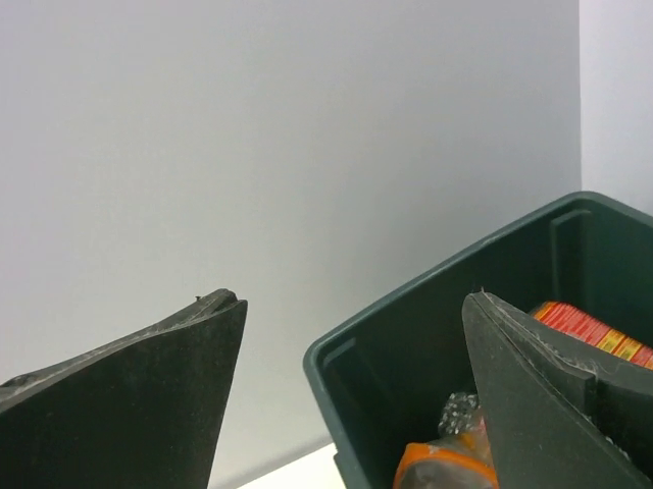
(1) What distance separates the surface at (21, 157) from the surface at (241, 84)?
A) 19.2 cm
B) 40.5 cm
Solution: A)
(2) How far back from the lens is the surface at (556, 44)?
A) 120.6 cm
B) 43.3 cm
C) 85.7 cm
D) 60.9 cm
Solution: B)
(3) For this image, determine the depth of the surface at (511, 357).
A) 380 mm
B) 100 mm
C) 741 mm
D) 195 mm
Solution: B)
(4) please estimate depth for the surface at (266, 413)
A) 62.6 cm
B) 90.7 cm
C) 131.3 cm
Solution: A)
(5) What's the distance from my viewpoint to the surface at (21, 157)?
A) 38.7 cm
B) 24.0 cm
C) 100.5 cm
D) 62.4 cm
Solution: A)
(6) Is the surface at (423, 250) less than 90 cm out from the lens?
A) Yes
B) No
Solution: A)
